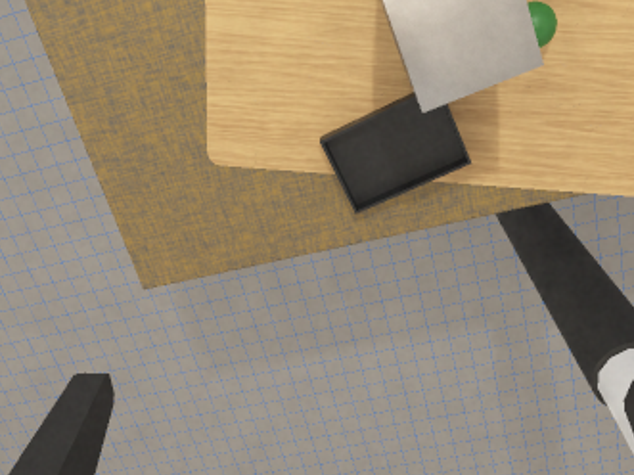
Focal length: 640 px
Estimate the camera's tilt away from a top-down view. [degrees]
About 23 degrees

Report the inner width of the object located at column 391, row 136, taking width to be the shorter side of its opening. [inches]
About 3 inches

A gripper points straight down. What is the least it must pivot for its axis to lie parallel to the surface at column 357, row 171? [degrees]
About 90 degrees

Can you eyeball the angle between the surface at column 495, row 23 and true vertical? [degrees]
About 90 degrees

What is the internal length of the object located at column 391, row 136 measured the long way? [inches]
About 5 inches

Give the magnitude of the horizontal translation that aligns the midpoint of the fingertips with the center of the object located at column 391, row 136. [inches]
About 4 inches

